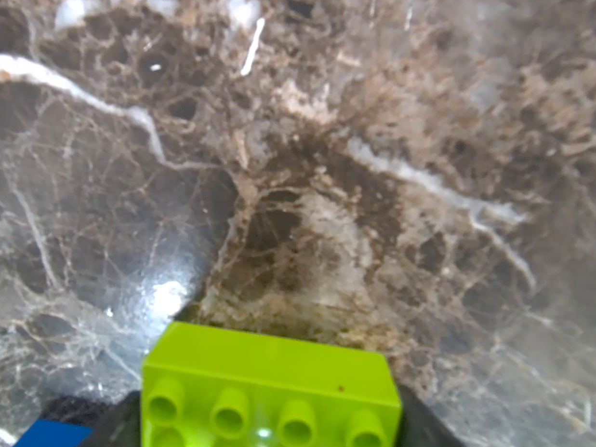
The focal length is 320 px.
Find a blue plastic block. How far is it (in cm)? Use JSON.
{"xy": [49, 440], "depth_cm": 10.6}
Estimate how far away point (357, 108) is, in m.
0.080
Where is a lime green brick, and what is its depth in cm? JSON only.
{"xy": [268, 413], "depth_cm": 7.8}
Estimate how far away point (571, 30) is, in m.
0.072
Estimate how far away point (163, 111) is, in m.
0.085
